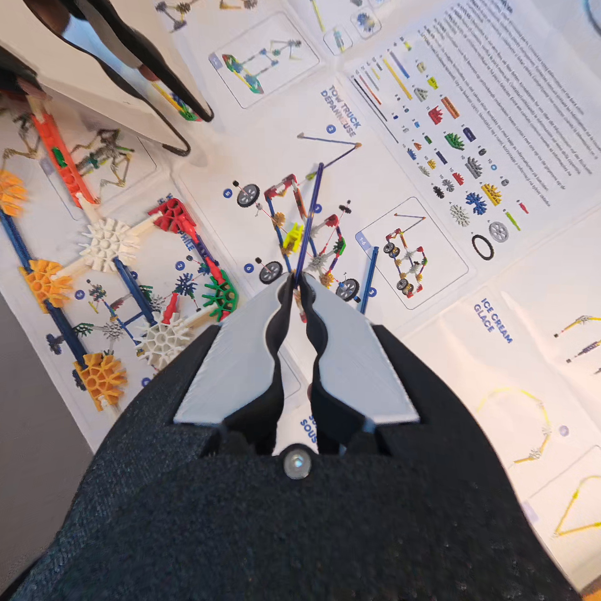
Q: So how far away from us is point (92, 173) in this picture? Use mm. Digits only.
A: 183
Q: Looking at this photo, what's the depth of point (36, 145)? Use mm. Digits only.
A: 184
Q: How far is point (374, 152) from me, looking through this camera? Use mm. Digits only.
A: 183
Q: Judging from the image, how far is point (92, 173) from point (290, 385)? Use mm. Digits only.
A: 208
Q: How far does point (461, 125) lie from the point of view of this shot? Use mm. Digits only.
A: 184
Q: Find the depth of point (290, 385). Use mm. Digits only.
A: 172
